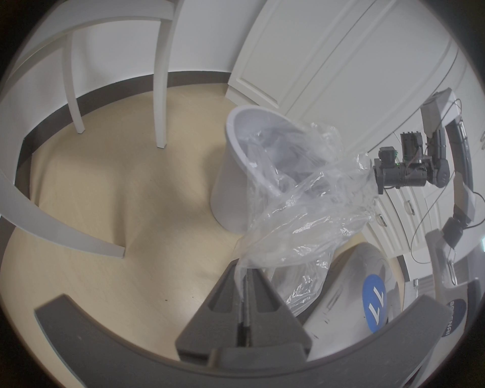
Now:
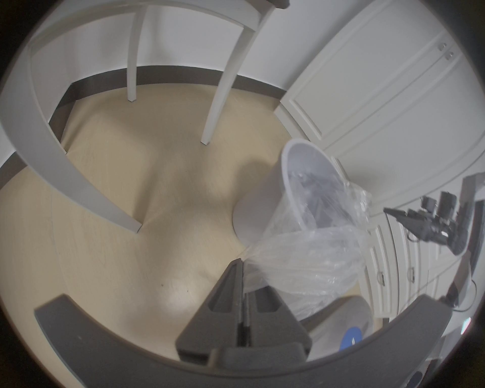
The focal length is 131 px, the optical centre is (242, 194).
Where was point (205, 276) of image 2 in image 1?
[205, 276]
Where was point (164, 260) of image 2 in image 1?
[159, 275]
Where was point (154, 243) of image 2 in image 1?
[143, 262]
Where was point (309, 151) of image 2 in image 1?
[261, 117]
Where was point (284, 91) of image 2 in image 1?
[229, 73]
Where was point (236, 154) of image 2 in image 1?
[196, 147]
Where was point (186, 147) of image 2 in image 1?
[144, 157]
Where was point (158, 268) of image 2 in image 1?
[156, 285]
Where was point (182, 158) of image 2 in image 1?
[143, 169]
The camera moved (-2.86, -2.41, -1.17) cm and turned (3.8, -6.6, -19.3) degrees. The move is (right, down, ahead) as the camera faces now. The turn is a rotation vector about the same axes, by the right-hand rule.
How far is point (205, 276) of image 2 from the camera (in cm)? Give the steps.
In image 1: (205, 276)
Lens distortion: too large to triangulate
Depth ≈ 27.9 cm
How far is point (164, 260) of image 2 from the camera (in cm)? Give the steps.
In image 1: (159, 275)
Lens distortion: too large to triangulate
Depth ≈ 25.2 cm
